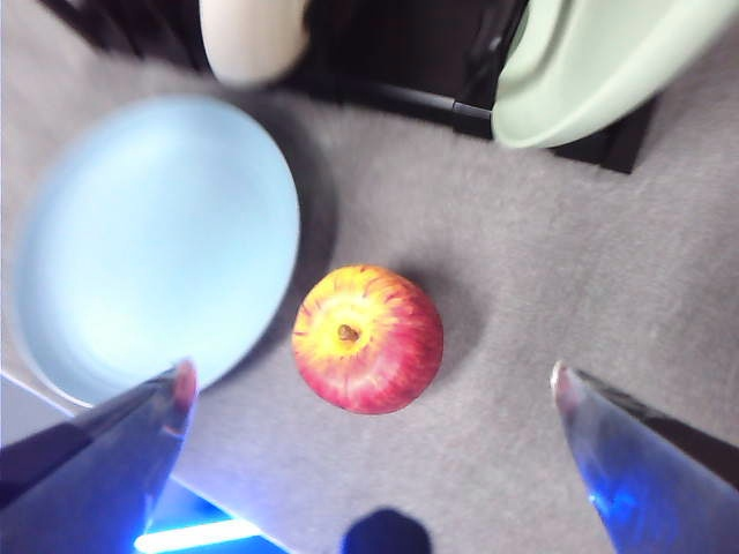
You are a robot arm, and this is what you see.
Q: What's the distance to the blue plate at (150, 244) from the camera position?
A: 34.2 centimeters
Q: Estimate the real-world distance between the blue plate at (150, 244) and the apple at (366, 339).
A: 19.1 centimeters
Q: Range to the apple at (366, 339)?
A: 22.6 centimeters
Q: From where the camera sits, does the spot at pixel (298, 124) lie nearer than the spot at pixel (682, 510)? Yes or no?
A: no
